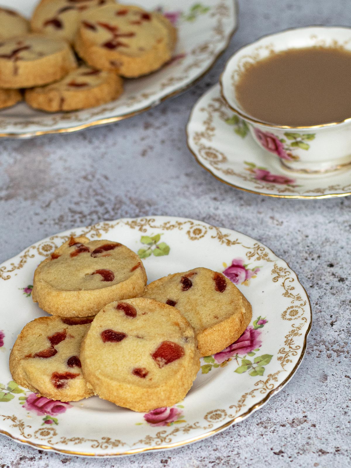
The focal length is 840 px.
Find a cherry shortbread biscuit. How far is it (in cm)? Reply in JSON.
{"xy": [140, 354], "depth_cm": 40.9}
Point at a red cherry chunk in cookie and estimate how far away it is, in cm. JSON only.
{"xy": [167, 353], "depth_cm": 41.0}
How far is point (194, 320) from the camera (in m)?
0.435
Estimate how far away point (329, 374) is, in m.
0.438
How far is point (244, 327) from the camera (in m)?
0.442
